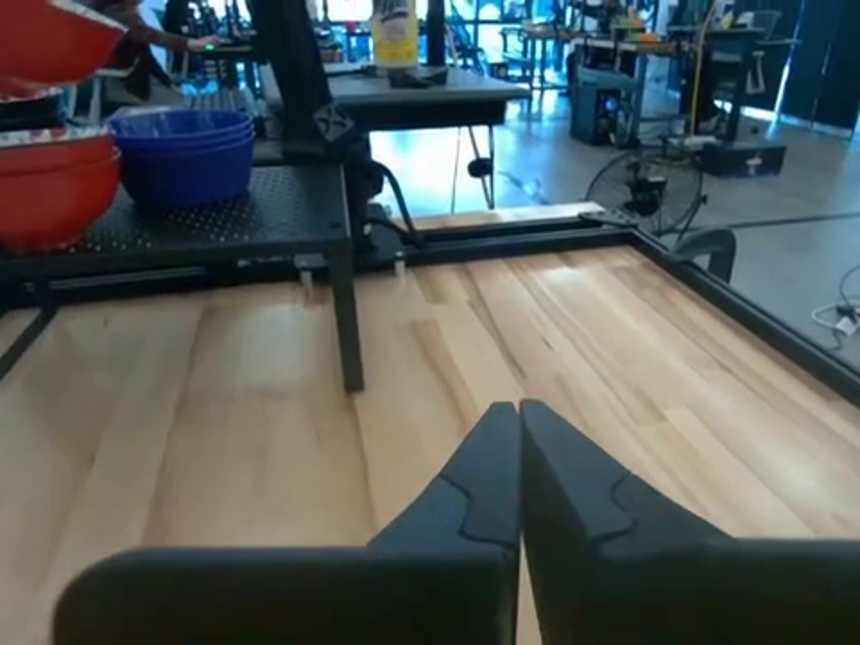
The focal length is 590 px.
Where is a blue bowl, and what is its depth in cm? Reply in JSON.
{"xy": [178, 180], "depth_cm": 45.6}
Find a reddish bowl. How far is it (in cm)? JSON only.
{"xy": [27, 212], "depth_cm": 36.1}
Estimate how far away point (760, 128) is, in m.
4.438
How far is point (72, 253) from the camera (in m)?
0.387
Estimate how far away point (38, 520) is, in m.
0.362
